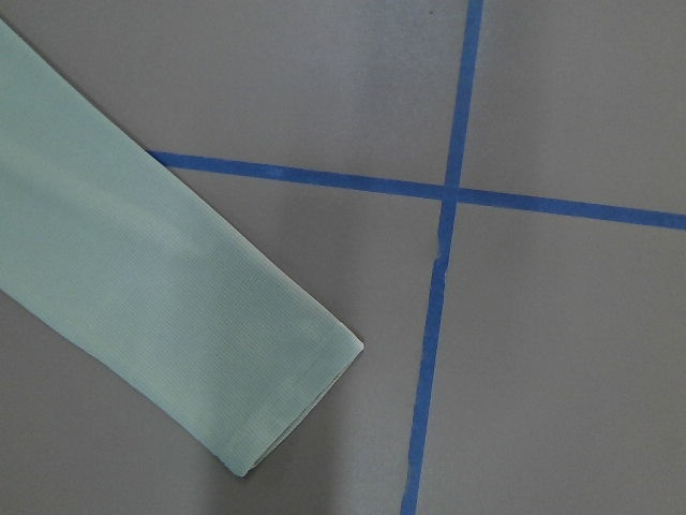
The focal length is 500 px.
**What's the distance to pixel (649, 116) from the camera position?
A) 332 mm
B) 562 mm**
A) 332 mm

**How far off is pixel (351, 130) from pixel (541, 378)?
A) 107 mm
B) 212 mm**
B) 212 mm

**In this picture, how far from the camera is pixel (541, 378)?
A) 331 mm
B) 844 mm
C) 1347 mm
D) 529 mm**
A) 331 mm

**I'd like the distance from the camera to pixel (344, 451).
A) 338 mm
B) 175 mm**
A) 338 mm

